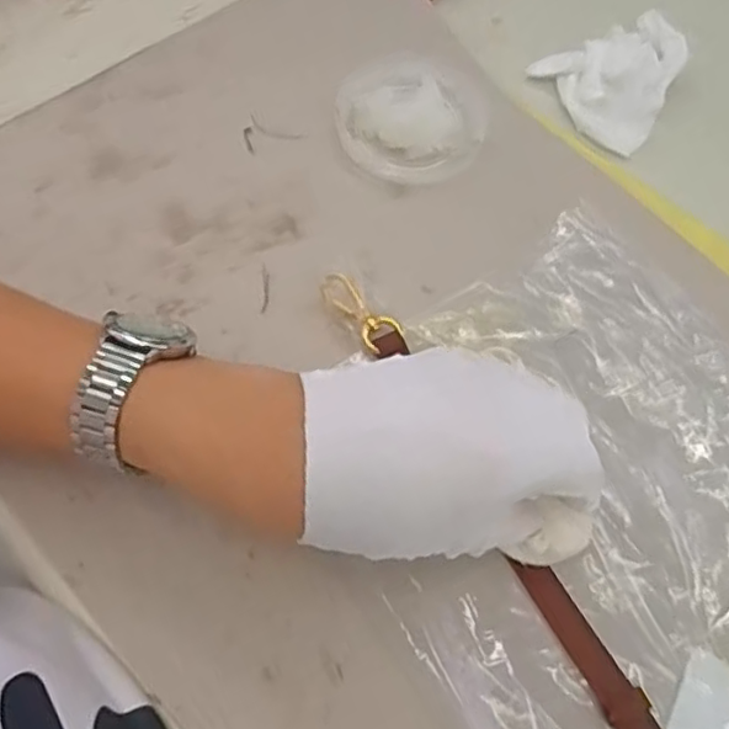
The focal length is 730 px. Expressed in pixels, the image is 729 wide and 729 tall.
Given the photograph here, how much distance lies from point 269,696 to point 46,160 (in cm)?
34.1

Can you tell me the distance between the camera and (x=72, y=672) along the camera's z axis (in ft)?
0.98

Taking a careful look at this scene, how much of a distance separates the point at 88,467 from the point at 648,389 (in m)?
0.30

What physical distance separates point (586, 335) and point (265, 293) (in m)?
0.19

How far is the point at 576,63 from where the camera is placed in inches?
19.81

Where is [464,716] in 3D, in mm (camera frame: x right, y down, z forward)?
(44, 155, 325)

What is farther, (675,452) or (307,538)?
(675,452)

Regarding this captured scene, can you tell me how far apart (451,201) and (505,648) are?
0.27 metres

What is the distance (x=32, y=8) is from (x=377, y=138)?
0.942 feet

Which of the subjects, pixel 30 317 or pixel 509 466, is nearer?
pixel 509 466

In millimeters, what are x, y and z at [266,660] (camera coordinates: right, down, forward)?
(-44, 133, 332)

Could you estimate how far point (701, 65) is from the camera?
536 mm

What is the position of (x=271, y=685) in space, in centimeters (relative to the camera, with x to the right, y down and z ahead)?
(-4.1, 14.2, 32.8)

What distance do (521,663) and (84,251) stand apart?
12.95 inches

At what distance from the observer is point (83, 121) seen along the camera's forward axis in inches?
18.47

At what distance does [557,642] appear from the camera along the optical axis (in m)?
0.34

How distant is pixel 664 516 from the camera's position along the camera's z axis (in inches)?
14.48

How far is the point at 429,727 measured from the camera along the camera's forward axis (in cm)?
32.2

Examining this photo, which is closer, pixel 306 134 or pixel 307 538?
pixel 307 538

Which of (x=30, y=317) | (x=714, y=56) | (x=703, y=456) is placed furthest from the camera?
(x=714, y=56)

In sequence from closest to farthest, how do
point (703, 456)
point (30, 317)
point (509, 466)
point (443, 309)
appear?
point (509, 466), point (30, 317), point (703, 456), point (443, 309)

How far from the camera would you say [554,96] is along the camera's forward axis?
515 mm

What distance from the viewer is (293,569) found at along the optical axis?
1.151 feet
